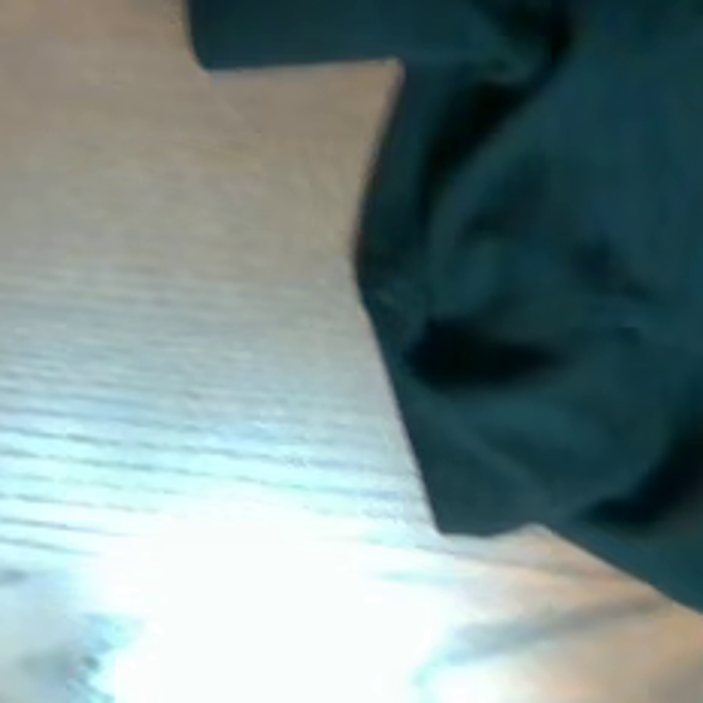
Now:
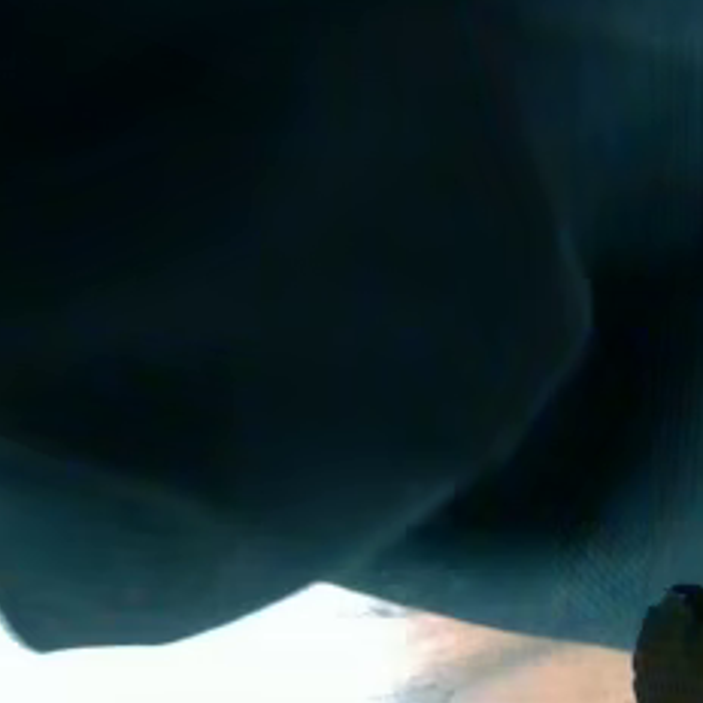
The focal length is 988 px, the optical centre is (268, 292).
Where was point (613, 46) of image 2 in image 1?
[688, 358]
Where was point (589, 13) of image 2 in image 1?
[679, 345]
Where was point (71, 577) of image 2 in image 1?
[465, 511]
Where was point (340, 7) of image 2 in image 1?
[589, 331]
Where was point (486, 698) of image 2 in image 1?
[607, 633]
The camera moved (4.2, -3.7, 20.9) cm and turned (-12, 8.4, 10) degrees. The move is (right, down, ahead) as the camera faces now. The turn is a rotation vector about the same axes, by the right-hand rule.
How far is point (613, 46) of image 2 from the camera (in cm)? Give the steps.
Match in image 1: (688, 358)
Lens distortion: small
With the camera's turn undone = (688, 358) rotated by (12, -8.4, -10) degrees = (518, 93)
Shift in x = 518 - 613 = -95 px
Pixels from centre = 518 - 268 = 250 px
Depth = (focal length · move right - pixels from centre · move ahead) / shift = (988 · 4.2 - 250 · 20.9) / (-95) = (4149.6 - 5225) / (-95) = -1075.4 / (-95) = 11.3 cm
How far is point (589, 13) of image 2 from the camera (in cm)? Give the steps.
Match in image 1: (679, 345)
Lens distortion: small
With the camera's turn undone = (679, 345) rotated by (12, -8.4, -10) degrees = (509, 82)
Shift in x = 509 - 589 = -80 px
Pixels from centre = 509 - 268 = 241 px
Depth = (focal length · move right - pixels from centre · move ahead) / shift = (988 · 4.2 - 241 · 20.9) / (-80) = (4149.6 - 5036.9) / (-80) = -887.3 / (-80) = 11.1 cm
